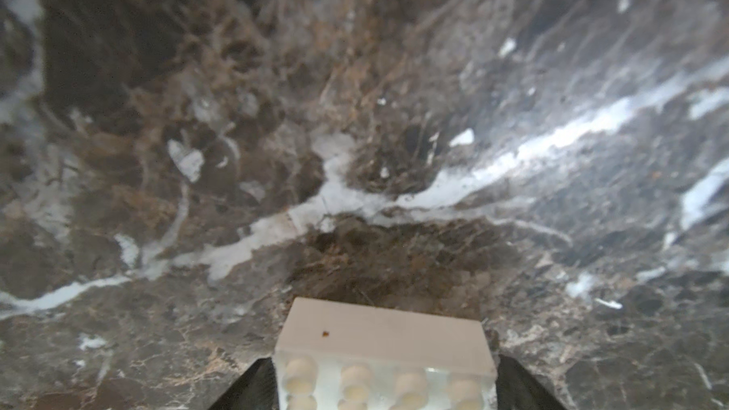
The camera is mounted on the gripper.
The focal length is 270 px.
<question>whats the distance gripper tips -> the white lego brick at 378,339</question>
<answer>approx. 2.1 cm</answer>
